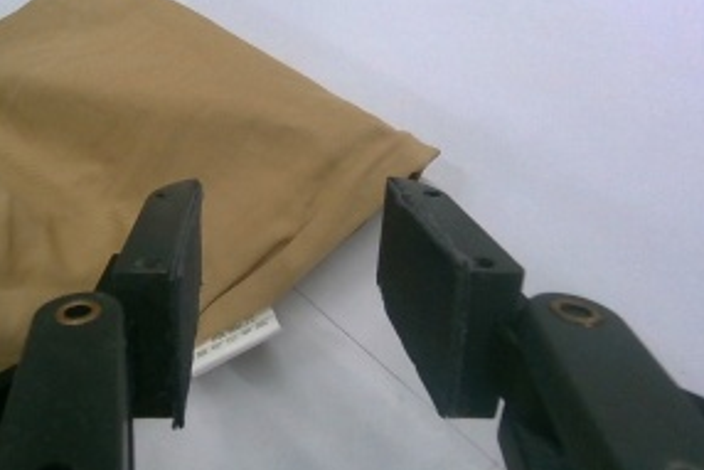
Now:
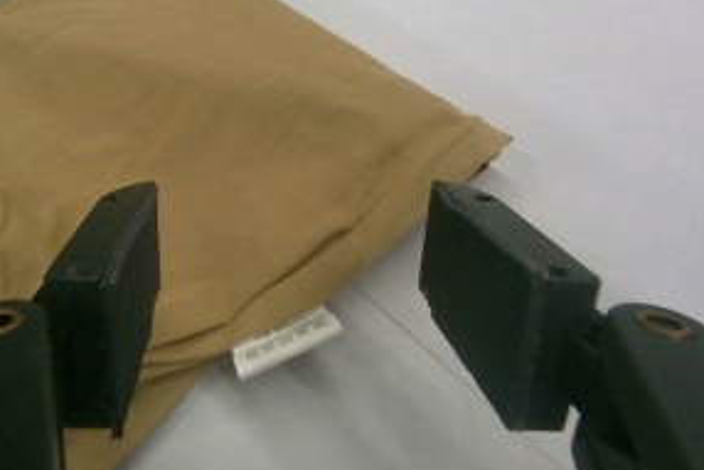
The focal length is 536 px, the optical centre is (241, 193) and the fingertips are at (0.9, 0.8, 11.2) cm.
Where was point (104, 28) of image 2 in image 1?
[66, 58]
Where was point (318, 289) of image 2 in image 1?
[265, 293]
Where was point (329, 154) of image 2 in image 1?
[274, 170]
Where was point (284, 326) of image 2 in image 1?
[236, 327]
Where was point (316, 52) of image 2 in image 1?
[259, 77]
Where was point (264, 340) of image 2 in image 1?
[216, 342]
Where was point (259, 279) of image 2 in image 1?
[216, 285]
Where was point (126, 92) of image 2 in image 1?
[96, 124]
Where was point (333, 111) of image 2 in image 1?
[276, 131]
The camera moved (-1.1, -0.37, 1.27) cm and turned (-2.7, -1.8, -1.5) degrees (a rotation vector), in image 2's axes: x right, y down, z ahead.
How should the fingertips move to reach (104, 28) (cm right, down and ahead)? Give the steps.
Match in image 1: (66, 58)
Lens distortion: small
Corrected for the turn = (66, 58) rotated by (2.7, 1.8, 1.5) degrees = (86, 28)
Disparity in x = 86 − 104 = -18 px
Pixels from centre = 86 − 241 = -155 px
Depth = (focal length × move right − pixels from centre × move ahead) / disparity = (536 × (-1.1) − (-155) × 1.27) / (-18) = (-589.6 − (-196.85)) / (-18) = -392.75 / (-18) = 21.8 cm
Right of the camera = (x − centre x) × depth / focal length = (104 − 241) × 21.8 / 536 = -5.6 cm
Down from the camera = (y − centre y) × depth / focal length = (28 − 193) × 21.8 / 536 = -6.7 cm
From the fingertips = (right, down, depth) − fingertips = (-5.6, -6.7, 21.8) − (0.9, 0.8, 11.2) = (-6.5, -7.5, 10.6) cm
If I closed now, would that point be between the fingertips? no
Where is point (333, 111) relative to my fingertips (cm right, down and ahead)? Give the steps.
Match in image 1: (276, 131)
Lens distortion: small
Corrected for the turn = (276, 131) rotated by (2.7, 1.8, 1.5) degrees = (295, 106)
Disparity in x = 295 − 333 = -38 px
Pixels from centre = 295 − 241 = 54 px
Depth = (focal length × move right − pixels from centre × move ahead) / disparity = (536 × (-1.1) − 54 × 1.27) / (-38) = (-589.6 − 68.58) / (-38) = -658.18 / (-38) = 17.3 cm
Right of the camera = (x − centre x) × depth / focal length = (333 − 241) × 17.3 / 536 = 3.0 cm
Down from the camera = (y − centre y) × depth / focal length = (111 − 193) × 17.3 / 536 = -2.6 cm
From the fingertips = (right, down, depth) − fingertips = (3.0, -2.6, 17.3) − (0.9, 0.8, 11.2) = (2.1, -3.4, 6.1) cm
If I closed now, would that point be between the fingertips? no
